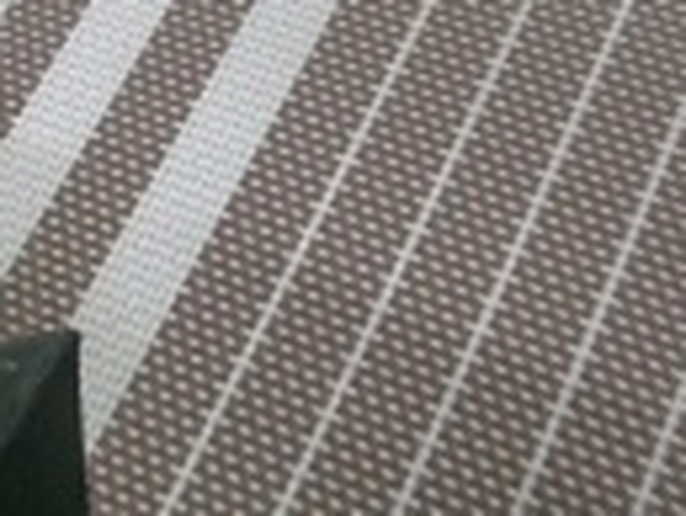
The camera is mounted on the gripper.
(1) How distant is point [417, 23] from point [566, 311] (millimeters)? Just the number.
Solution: 47
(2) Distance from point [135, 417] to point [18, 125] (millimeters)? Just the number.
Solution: 48
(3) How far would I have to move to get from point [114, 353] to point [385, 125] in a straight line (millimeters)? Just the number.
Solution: 47
